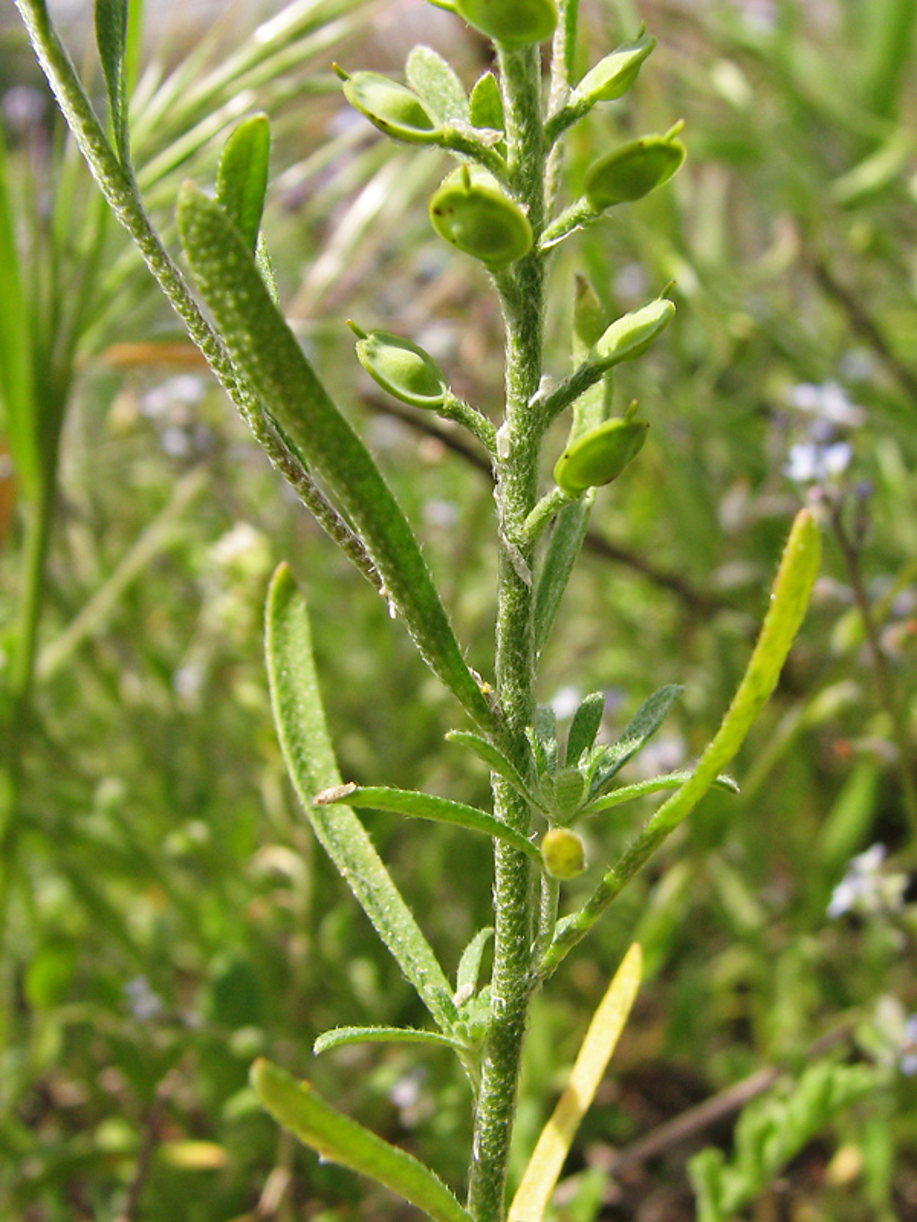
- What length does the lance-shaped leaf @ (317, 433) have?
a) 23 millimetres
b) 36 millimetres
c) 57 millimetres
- a
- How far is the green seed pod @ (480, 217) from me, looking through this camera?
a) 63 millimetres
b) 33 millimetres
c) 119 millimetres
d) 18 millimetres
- a
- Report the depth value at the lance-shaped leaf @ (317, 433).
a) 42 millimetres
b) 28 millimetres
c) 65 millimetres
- c
